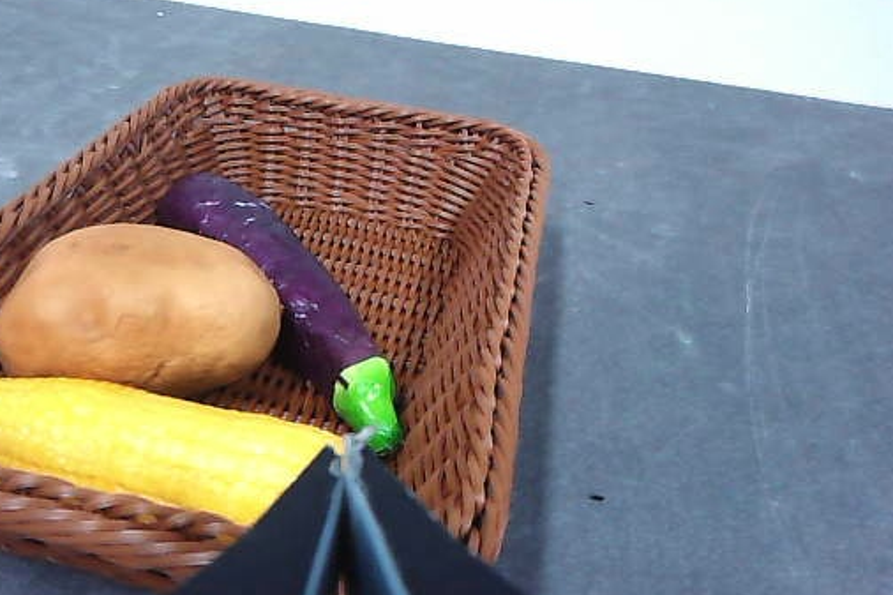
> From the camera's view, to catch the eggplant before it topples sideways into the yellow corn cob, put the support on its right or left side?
left
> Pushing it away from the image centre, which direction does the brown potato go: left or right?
left
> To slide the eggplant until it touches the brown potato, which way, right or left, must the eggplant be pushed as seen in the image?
left
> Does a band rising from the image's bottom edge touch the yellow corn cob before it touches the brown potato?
yes
